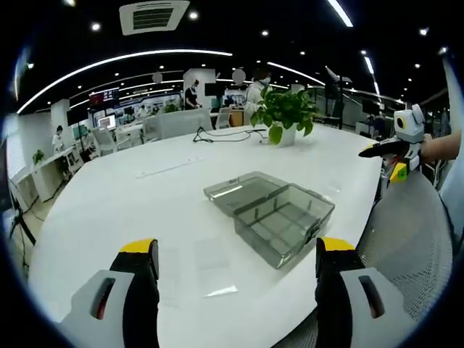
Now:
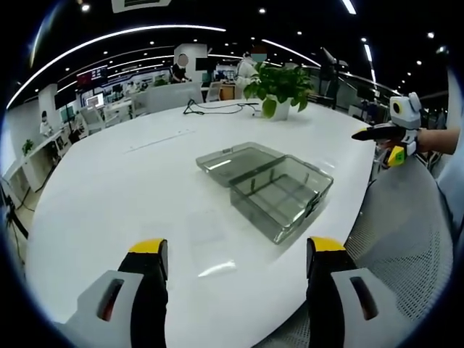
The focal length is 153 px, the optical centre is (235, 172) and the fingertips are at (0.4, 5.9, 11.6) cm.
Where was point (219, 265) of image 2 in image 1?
[223, 288]
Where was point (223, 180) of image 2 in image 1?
[229, 209]
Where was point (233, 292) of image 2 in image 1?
[235, 313]
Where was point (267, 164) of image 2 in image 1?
[271, 194]
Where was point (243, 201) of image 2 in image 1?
[246, 231]
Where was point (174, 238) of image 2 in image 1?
[179, 260]
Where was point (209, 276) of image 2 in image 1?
[212, 297]
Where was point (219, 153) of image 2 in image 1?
[226, 183]
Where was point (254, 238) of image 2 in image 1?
[256, 265]
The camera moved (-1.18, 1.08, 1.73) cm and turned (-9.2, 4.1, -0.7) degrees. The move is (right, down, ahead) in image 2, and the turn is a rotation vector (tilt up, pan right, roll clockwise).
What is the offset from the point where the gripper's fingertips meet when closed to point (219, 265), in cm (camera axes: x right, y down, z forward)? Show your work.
Match in image 1: (223, 288)
Lens distortion: too large to triangulate
Estimated depth: about 16.7 cm
Right of the camera: about -2.0 cm
Down from the camera: about 11.7 cm
Offset = (right, down, depth) - fingertips = (-2.0, 11.7, 16.7) - (0.4, 5.9, 11.6) = (-2.4, 5.8, 5.1) cm
If I closed now, would that point be between the fingertips? no
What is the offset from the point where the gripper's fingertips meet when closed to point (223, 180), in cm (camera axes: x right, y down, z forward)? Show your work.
Match in image 1: (229, 209)
Lens distortion: small
With the camera's turn undone = (229, 209) rotated by (9.2, -4.1, 0.7) degrees = (218, 184)
Disparity in x = 218 - 223 = -5 px, too small to triangulate
Estimated depth: about 24.7 cm
Right of the camera = (x - centre x) * depth / focal length = (223 - 235) * 24.7 / 153 = -1.9 cm
Down from the camera = (y - centre y) * depth / focal length = (180 - 172) * 24.7 / 153 = 1.3 cm
Offset = (right, down, depth) - fingertips = (-1.9, 1.3, 24.7) - (0.4, 5.9, 11.6) = (-2.3, -4.6, 13.1) cm
If I closed now, would that point be between the fingertips? no
